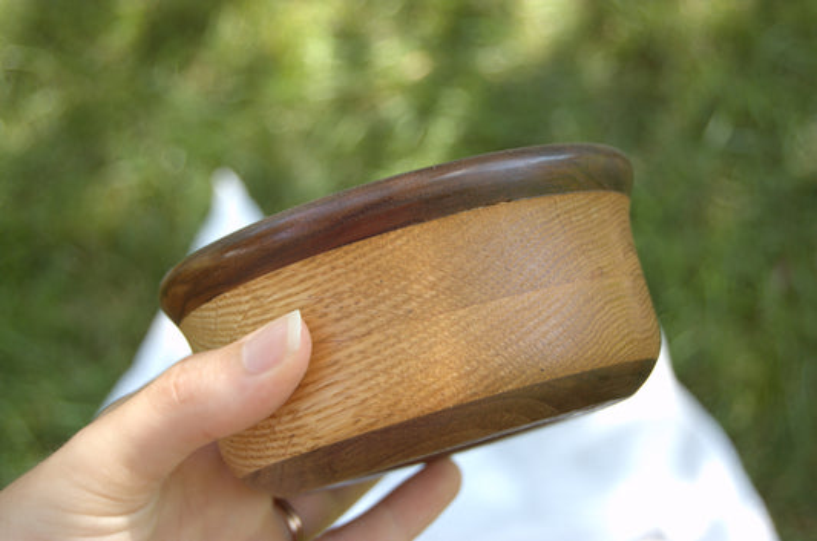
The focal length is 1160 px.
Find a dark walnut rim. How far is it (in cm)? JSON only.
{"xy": [387, 213], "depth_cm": 28.2}
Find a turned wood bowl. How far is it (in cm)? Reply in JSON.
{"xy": [433, 310], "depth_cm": 28.5}
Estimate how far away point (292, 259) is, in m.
0.287
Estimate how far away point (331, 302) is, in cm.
28.8
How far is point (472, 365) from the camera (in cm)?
28.7
